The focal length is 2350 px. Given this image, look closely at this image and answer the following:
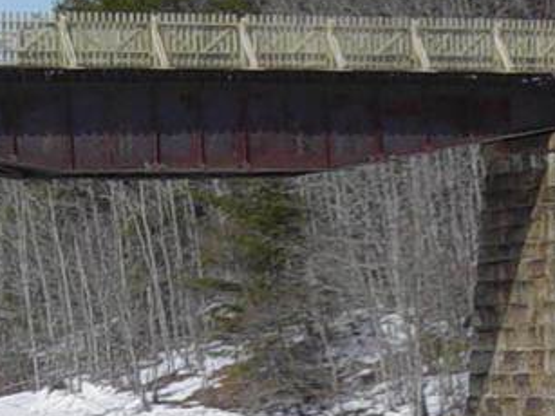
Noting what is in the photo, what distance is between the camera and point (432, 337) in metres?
55.3

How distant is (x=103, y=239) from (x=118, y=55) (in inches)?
1432

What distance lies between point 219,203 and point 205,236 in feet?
12.2

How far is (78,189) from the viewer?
73066 millimetres

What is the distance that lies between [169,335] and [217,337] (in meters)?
5.54

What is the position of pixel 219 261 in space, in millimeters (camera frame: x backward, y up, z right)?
(-66413, -1506, -1648)

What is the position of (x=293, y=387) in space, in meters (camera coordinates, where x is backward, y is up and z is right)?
(-59.48, -4.54, 0.39)

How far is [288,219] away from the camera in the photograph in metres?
63.0

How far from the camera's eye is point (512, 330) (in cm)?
3990

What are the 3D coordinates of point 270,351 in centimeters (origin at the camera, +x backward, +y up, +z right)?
(-5991, -365, -20)

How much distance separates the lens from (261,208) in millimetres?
63127

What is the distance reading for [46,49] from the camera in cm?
3546

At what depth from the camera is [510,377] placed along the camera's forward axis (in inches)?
1561

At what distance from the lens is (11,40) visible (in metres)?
35.2

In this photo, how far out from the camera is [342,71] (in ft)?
122

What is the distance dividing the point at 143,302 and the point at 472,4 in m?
21.1

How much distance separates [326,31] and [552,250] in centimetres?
526
